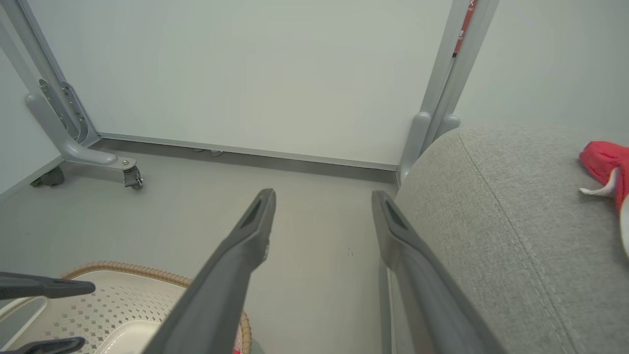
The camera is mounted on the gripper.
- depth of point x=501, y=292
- Estimated at 16.1 cm.
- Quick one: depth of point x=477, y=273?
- About 18.2 cm.
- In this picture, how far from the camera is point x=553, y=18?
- About 41.6 cm.
